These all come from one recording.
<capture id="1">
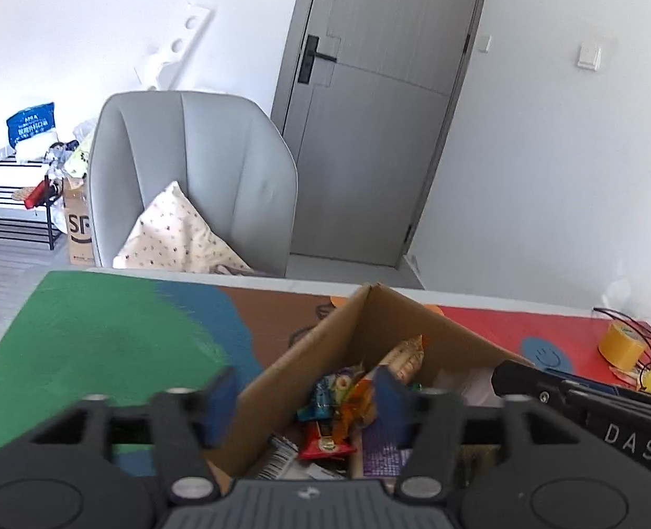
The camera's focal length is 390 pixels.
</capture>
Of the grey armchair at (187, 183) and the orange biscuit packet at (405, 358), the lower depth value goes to the orange biscuit packet.
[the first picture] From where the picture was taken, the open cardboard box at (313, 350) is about 9 inches away.
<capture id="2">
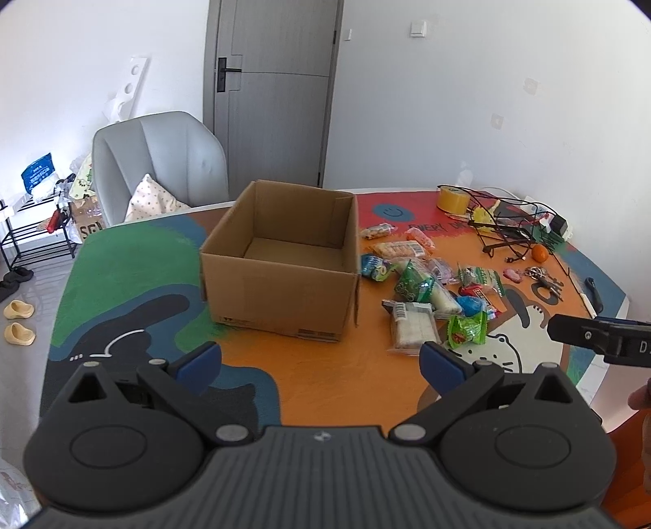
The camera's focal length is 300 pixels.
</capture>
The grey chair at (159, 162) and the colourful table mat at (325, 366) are 34 inches apart.
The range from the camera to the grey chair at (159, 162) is 32 inches.
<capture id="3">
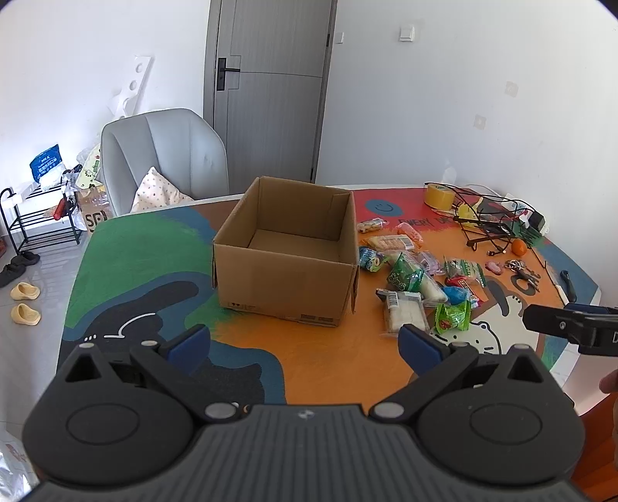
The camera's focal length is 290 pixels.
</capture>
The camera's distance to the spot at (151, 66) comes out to 51 inches.
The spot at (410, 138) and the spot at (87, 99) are 76 inches apart.
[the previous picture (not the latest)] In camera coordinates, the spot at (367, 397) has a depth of 11 inches.
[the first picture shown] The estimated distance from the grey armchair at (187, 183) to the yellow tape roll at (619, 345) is 34 inches.
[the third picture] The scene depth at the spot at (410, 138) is 48 inches.
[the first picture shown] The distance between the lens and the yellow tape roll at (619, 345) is 19 inches.
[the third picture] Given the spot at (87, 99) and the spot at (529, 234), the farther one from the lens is the spot at (87, 99).
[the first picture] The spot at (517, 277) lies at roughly 51 inches from the camera.
